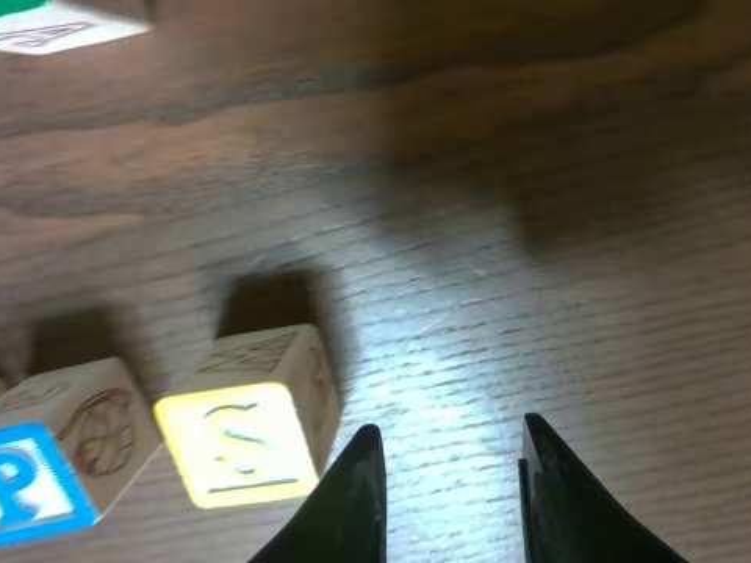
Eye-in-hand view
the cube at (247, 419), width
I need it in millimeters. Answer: 42
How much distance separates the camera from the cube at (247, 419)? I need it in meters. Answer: 0.110
